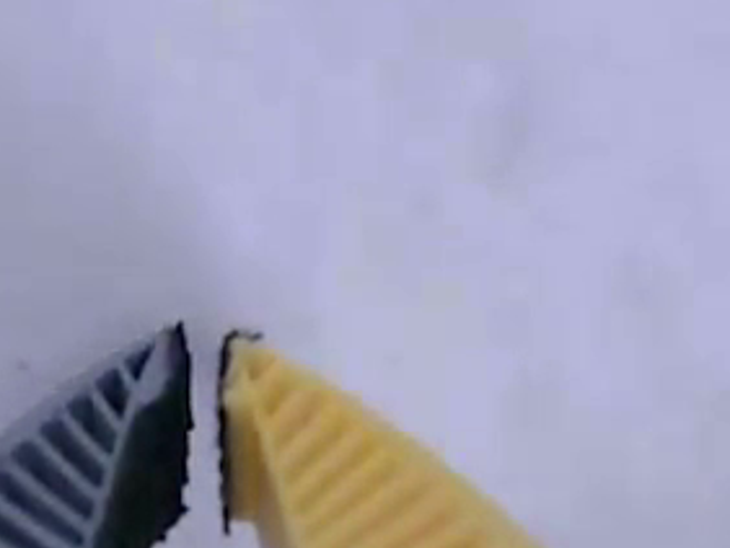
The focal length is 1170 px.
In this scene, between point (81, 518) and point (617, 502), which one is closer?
point (81, 518)

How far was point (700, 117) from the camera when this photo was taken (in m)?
0.118

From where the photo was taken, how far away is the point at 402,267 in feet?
0.409

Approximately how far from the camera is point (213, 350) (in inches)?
5.03

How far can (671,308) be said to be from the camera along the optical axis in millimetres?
126

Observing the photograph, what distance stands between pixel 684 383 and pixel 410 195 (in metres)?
0.036

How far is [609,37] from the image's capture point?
0.379ft

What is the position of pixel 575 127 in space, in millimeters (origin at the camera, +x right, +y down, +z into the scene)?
(21, -15, 119)

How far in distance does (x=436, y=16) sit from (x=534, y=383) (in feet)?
0.137

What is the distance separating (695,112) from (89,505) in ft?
0.227

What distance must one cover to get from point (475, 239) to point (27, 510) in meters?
0.053

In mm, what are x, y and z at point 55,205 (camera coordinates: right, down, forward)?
(-33, -7, 122)

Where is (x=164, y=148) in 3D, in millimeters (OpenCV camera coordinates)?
(-21, -13, 120)

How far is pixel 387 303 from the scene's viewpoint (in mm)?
126

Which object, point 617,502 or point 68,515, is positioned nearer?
point 68,515

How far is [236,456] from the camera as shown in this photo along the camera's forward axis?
112 millimetres

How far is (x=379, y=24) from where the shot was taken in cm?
11.5

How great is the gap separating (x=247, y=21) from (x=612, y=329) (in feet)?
0.166

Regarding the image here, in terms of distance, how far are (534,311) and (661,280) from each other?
0.044ft

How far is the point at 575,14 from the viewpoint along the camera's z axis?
114 millimetres
